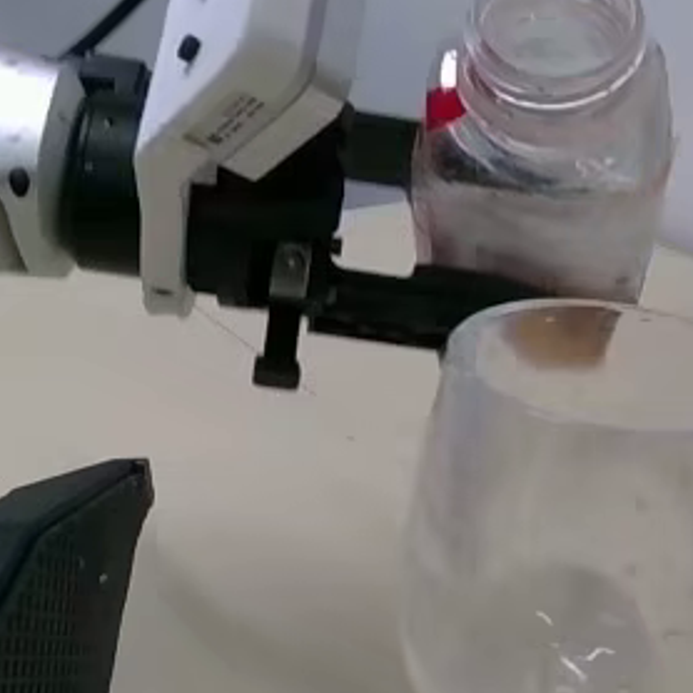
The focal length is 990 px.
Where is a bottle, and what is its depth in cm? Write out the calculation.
Position in the image: (542, 158)
Endpoints: (427, 95), (670, 147)
Apparent size = sqrt((670 - 427)^2 + (147 - 95)^2) = 249 px
True size ≈ 6.2 cm
Depth = focal length * true size / apparent size = 990 * 6.2 / 249 = 24.7 cm
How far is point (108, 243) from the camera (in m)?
0.265
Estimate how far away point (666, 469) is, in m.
0.166
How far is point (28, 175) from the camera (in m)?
0.247
